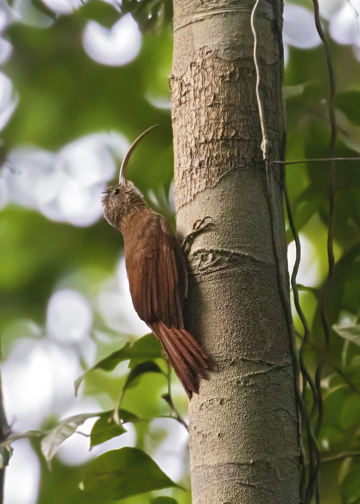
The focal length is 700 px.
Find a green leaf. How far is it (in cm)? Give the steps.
Pixel: (124, 474)
Opposite edges: (83, 479), (177, 484)
Apparent size = sqrt((177 - 83)^2 + (484 - 479)^2) = 94 px
Physical size ≈ 9.6 cm
Distance from the camera = focal length * physical size / apparent size = 700 * 9.6 / 94 = 71.5 cm
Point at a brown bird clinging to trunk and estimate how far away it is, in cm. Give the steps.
Pixel: (155, 275)
Opposite edges: (122, 162), (195, 392)
Apparent size = sqrt((195 - 122)^2 + (392 - 162)^2) = 241 px
Physical size ≈ 18.8 cm
Distance from the camera = focal length * physical size / apparent size = 700 * 18.8 / 241 = 54.6 cm
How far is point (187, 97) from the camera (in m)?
0.560
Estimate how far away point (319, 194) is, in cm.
79.1
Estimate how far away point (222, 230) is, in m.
0.526
